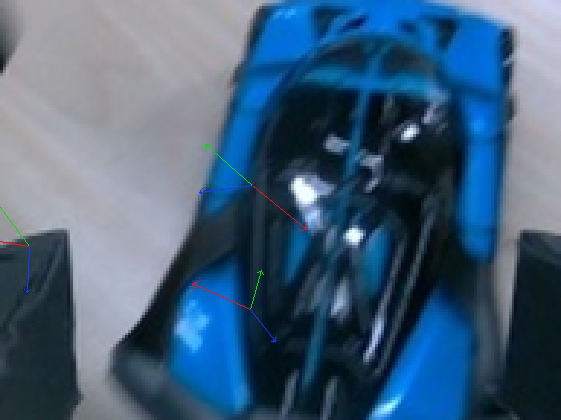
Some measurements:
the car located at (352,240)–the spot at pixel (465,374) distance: 3.3 centimeters
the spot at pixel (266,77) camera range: 19.3 centimeters
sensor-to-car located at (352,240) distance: 15.2 centimeters
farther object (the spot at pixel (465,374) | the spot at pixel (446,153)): the spot at pixel (446,153)
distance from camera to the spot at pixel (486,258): 15.5 centimeters
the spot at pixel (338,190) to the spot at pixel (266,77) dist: 4.7 centimeters
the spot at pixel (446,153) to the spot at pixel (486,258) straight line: 2.6 centimeters
